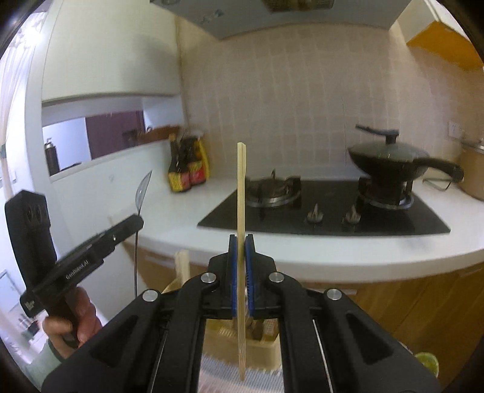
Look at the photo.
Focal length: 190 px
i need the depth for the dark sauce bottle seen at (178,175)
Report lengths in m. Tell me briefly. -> About 0.780 metres from the camera.
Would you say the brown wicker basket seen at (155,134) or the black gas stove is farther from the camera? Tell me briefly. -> The brown wicker basket sits farther back.
